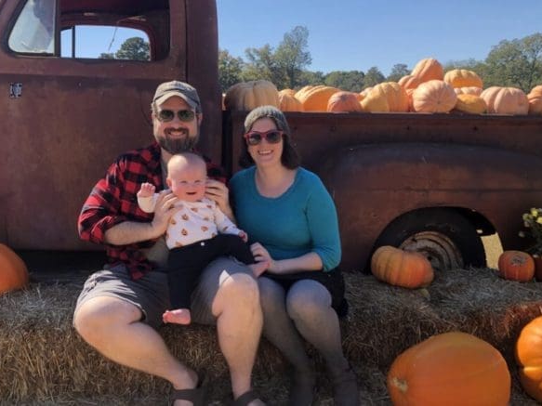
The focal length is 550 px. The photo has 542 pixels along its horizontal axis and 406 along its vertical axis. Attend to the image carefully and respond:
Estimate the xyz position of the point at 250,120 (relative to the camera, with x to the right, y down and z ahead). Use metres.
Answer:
(-0.10, -0.42, 2.78)

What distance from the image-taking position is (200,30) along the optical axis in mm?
3471

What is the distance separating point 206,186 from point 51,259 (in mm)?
1661

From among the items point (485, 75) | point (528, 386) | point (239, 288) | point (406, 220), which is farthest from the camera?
point (485, 75)

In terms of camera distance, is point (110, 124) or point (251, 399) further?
point (110, 124)

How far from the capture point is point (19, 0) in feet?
10.9

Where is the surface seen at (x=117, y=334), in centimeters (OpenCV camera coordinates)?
(-68, 59, 241)

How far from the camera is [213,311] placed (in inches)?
99.2

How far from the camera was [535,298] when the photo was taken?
3397 millimetres

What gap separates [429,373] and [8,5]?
3.23 meters

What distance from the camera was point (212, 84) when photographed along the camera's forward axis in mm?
3518

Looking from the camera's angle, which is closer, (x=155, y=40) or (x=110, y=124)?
(x=110, y=124)

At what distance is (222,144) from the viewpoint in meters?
3.61

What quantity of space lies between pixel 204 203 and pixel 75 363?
1105 mm

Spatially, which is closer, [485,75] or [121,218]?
[121,218]

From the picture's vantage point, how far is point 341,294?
9.46ft

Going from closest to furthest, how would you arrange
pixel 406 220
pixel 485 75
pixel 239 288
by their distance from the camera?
pixel 239 288, pixel 406 220, pixel 485 75

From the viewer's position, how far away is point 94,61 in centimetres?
338

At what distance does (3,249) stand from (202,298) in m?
1.34

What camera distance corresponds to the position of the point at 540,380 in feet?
9.73

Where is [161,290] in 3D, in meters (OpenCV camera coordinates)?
(-0.55, 0.43, 2.70)

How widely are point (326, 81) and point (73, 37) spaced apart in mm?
33917

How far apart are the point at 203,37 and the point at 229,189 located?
112 cm
